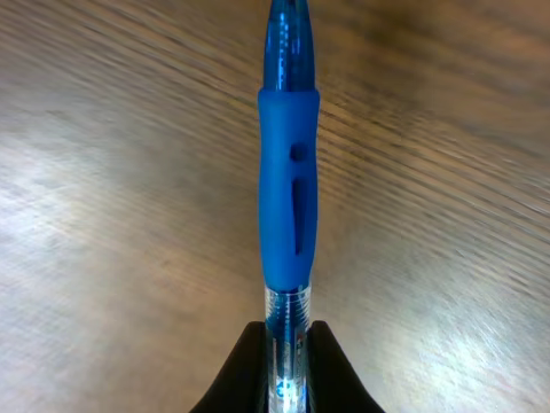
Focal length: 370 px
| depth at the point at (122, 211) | 4.3 inches. |
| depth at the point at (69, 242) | 4.5 inches. |
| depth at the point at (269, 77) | 3.0 inches. |
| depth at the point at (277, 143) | 3.0 inches. |
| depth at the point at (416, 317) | 4.1 inches. |
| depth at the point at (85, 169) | 4.1 inches. |
